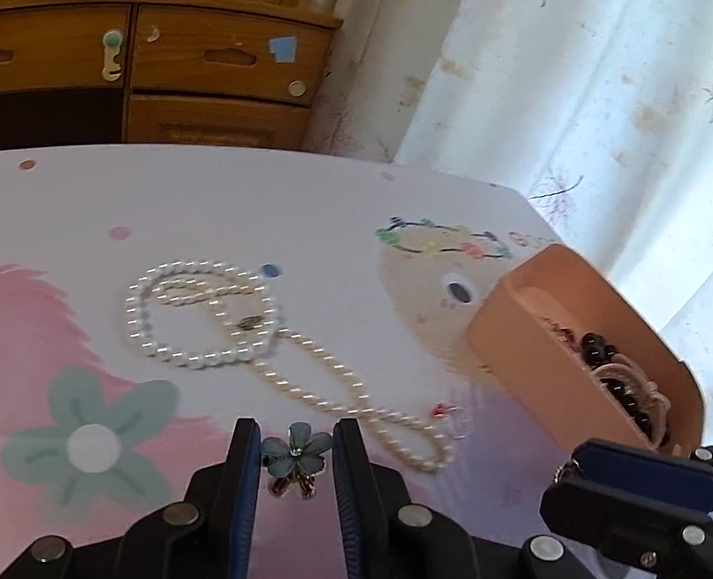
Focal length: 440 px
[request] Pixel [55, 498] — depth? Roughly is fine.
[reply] The depth is 5 in.
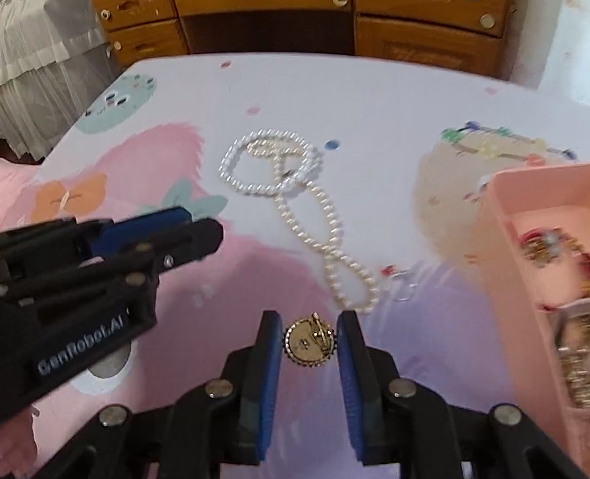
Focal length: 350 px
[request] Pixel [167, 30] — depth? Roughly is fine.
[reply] The depth is 33 in.
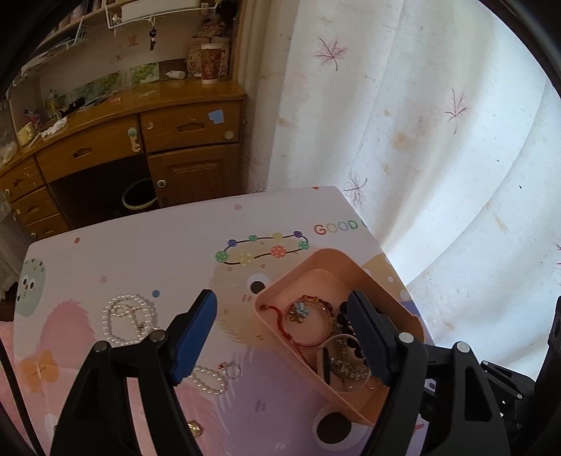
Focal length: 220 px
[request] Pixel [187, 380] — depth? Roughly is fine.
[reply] The depth is 7 in.
